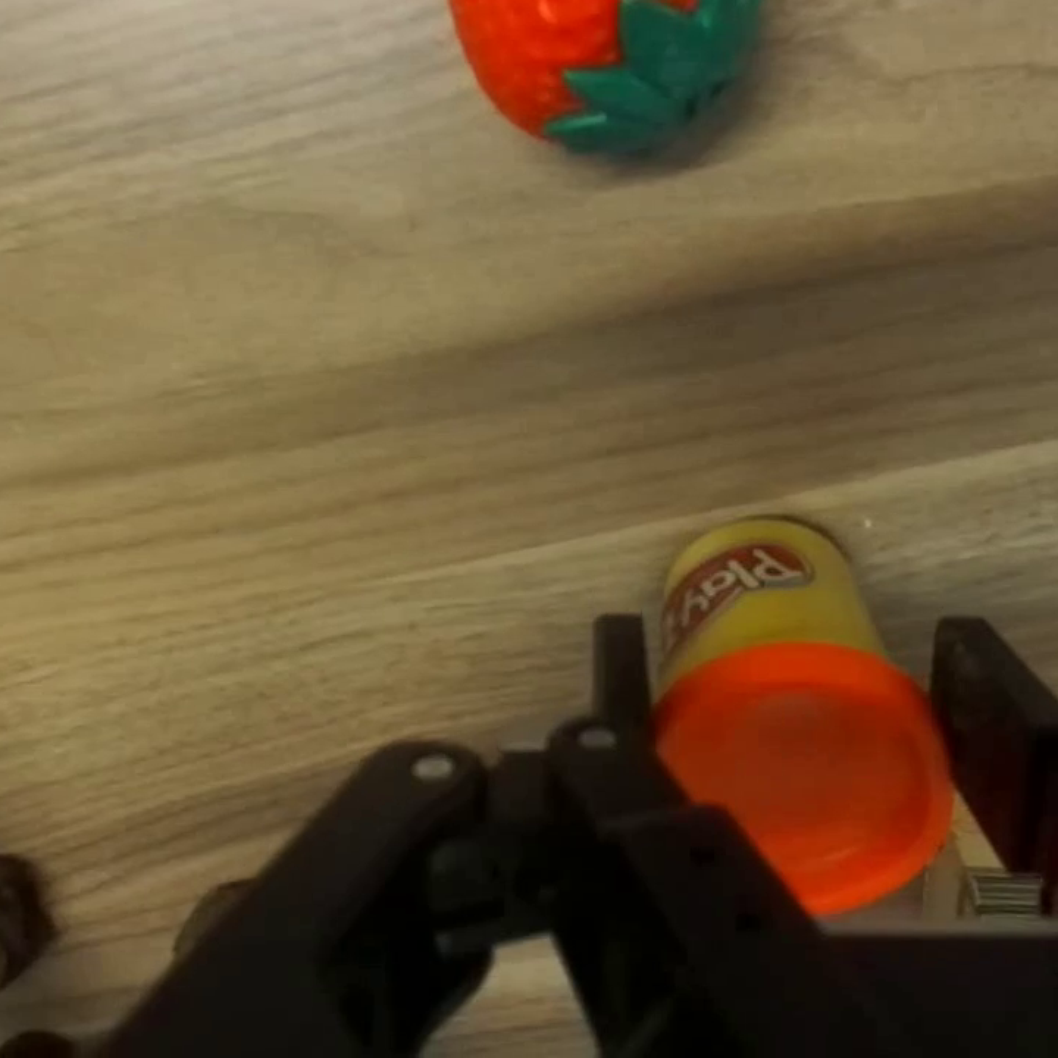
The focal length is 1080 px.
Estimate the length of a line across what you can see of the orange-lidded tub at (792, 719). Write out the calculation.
Actual size ≈ 7.1 cm
Edge pixels: (691, 543), (886, 895)
Size in the image = √((886 − 691)² + (895 − 543)²) = 402 px
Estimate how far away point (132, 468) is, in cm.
21.2
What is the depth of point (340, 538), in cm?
21.6
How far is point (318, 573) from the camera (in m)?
0.220
